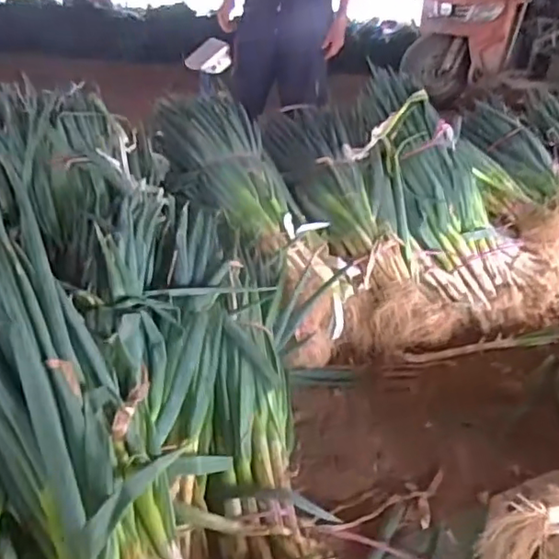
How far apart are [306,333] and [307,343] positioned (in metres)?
0.024

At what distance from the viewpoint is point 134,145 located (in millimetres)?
1636

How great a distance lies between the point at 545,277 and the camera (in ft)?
5.997

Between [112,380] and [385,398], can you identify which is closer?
[112,380]

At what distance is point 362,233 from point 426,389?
0.458m

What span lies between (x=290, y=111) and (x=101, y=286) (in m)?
1.166

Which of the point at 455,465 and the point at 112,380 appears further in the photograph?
the point at 455,465

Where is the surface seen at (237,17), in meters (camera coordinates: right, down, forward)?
(-0.158, -0.986, 2.206)

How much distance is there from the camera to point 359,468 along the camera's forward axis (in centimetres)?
116.5

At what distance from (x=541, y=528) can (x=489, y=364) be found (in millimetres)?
708

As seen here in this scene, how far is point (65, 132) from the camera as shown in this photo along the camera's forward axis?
1436 mm

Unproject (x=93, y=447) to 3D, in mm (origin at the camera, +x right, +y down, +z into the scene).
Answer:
(-252, 227, 790)

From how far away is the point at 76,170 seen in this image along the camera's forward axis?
1364 mm

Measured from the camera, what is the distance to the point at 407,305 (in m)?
1.477

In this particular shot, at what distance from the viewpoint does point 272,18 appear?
2.237m

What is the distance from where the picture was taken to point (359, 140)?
187.1cm

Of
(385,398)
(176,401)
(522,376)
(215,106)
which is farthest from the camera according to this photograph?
(215,106)

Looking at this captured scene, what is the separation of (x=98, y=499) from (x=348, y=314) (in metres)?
0.863

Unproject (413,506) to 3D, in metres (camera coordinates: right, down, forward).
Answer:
(0.249, 0.421, 1.087)

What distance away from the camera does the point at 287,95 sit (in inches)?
92.31

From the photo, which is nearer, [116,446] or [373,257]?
[116,446]

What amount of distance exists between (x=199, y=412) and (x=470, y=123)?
1.836 meters

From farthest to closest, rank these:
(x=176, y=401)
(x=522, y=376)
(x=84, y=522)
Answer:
(x=522, y=376) > (x=176, y=401) > (x=84, y=522)
